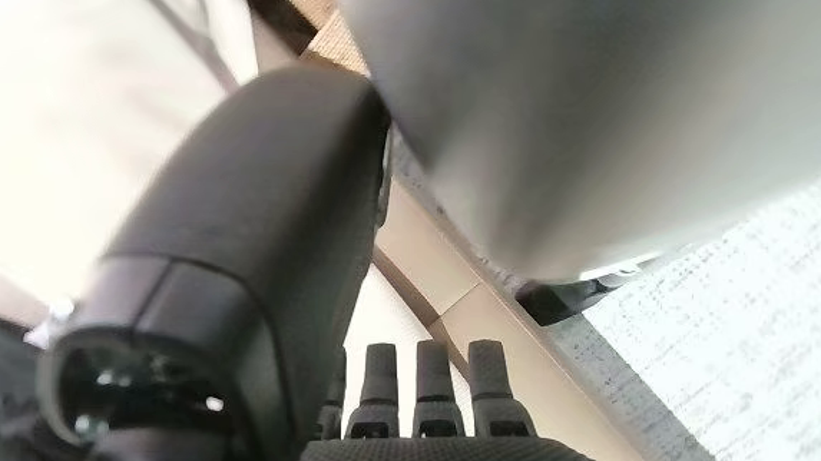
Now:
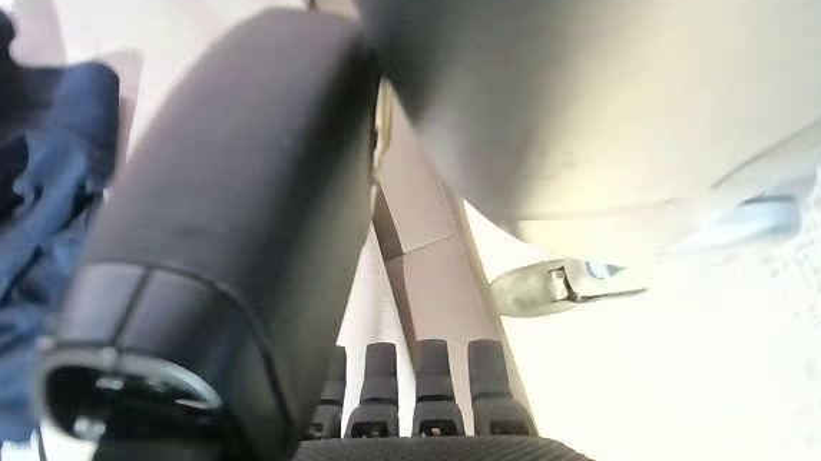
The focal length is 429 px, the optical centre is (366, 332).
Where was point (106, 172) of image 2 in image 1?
hidden
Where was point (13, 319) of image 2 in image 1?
out of view
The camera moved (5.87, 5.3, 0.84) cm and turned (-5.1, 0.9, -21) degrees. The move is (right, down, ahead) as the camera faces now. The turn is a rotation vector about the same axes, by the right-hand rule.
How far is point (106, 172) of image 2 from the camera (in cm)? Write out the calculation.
In image 1: hidden, so can't triangulate
Depth by eye: about 43.1 cm
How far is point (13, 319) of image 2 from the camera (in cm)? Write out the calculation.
In image 1: out of view, so can't triangulate
Depth by eye: about 43.2 cm
